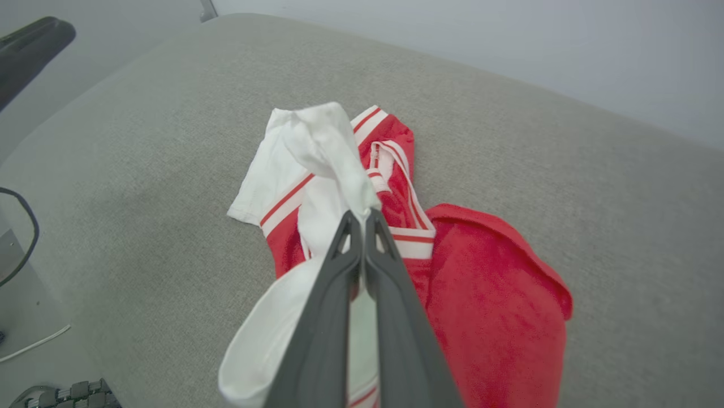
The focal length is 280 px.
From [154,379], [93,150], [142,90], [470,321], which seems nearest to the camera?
[470,321]

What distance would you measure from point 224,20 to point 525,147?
22.50 inches

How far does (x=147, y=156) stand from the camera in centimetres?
30.6

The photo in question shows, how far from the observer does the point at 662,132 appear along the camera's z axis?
285mm

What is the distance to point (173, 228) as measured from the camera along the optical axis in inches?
9.97

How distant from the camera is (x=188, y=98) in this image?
1.165 ft

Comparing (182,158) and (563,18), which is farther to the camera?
(563,18)

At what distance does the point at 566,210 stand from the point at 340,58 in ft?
1.083

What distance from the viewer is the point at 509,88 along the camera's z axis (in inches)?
13.12

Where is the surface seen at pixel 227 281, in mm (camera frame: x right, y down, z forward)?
(-108, 66, 222)

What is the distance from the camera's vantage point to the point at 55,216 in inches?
11.33

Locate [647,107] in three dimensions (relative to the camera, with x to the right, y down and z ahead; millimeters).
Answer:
(436, -140, 396)

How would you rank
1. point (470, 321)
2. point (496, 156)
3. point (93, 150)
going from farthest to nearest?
point (93, 150) > point (496, 156) > point (470, 321)

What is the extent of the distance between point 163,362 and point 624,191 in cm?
40.7

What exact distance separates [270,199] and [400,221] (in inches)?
4.82

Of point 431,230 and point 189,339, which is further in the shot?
point 189,339

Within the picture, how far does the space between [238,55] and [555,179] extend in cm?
44.2

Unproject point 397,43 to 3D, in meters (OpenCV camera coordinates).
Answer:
(0.077, -0.323, 0.565)

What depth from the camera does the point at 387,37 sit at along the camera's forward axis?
1.876ft

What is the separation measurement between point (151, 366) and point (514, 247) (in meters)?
0.278

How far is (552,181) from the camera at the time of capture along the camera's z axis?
0.242 metres

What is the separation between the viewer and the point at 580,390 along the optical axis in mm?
159

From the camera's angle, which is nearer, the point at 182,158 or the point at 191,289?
the point at 191,289
